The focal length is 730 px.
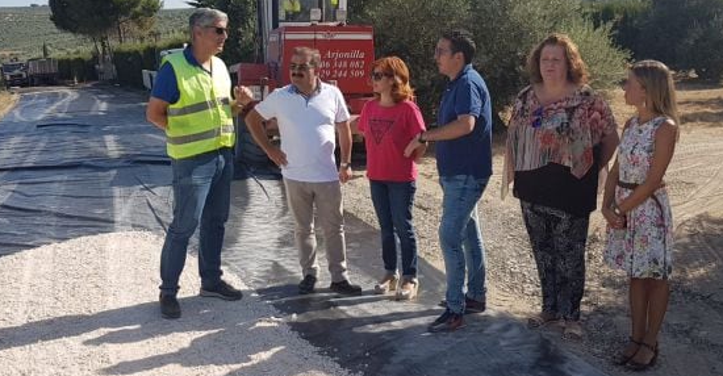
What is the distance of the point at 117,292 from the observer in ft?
15.8

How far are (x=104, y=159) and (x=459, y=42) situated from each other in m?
7.61

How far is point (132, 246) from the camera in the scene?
5.92m

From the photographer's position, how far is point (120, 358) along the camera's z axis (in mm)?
3768

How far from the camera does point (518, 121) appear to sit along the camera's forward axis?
13.6ft

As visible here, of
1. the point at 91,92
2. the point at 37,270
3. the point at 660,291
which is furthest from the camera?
the point at 91,92

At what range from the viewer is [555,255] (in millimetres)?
4193

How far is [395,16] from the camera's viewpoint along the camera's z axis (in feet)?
45.8

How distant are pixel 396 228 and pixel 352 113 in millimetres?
5675

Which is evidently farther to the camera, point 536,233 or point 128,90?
point 128,90

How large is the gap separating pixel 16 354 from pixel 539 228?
2921 millimetres

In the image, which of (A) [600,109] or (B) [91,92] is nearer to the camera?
(A) [600,109]

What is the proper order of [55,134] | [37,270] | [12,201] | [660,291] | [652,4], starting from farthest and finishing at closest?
[652,4] > [55,134] > [12,201] > [37,270] > [660,291]

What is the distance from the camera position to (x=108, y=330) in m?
4.15

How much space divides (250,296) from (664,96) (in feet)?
9.02

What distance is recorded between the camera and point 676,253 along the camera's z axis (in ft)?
21.0

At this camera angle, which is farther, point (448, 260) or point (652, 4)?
point (652, 4)

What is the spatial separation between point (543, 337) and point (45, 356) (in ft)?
8.77

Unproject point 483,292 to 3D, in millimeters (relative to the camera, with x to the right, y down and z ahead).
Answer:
(742, 639, 4516)

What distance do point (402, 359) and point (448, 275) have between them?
662 millimetres

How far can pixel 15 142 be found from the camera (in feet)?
41.8

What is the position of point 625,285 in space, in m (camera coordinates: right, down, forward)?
(1.92, 0.72, 5.44)

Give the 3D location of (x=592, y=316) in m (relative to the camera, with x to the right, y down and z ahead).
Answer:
(1.49, 0.83, 4.81)
